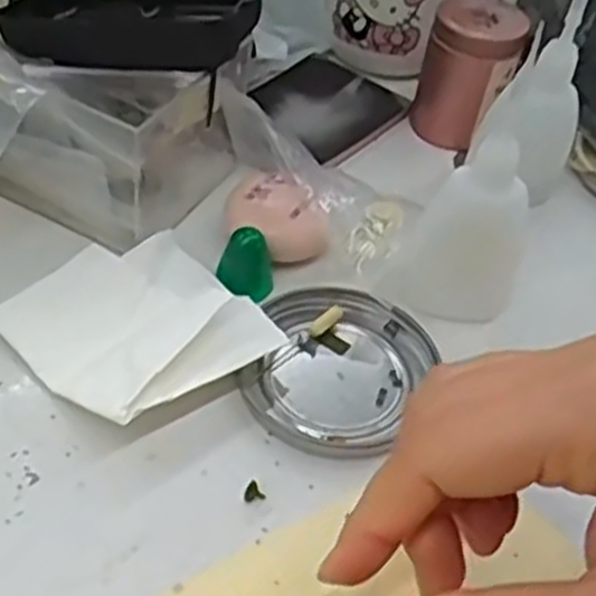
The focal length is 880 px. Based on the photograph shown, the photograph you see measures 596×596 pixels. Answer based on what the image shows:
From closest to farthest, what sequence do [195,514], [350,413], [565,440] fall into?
1. [565,440]
2. [195,514]
3. [350,413]

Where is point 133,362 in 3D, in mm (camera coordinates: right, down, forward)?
(-60, 24, 317)

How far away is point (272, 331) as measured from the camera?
347mm

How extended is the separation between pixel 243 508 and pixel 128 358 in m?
0.069

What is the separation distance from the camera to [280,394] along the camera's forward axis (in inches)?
13.43

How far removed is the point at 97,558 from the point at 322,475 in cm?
8.4

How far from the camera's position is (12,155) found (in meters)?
0.379

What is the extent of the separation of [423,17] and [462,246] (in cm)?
17.1

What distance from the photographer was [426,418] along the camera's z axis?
0.710 feet

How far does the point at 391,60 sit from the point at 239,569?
0.307m

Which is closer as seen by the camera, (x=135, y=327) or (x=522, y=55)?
(x=135, y=327)

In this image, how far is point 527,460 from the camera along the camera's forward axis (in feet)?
0.640

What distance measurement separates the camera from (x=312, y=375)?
35.1 cm

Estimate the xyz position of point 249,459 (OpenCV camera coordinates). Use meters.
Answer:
(-0.018, 0.059, 0.320)

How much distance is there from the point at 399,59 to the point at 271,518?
286 millimetres

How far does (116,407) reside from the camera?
301 millimetres

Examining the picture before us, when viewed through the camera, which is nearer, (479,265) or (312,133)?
(479,265)

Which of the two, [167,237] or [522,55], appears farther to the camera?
[522,55]

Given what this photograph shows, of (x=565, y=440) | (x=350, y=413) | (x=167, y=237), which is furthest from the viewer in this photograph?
(x=167, y=237)

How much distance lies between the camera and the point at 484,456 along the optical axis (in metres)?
0.198

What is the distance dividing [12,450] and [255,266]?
0.123 meters

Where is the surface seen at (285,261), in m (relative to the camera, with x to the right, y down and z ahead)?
(-0.005, -0.016, 0.385)

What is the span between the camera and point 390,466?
21.1 centimetres
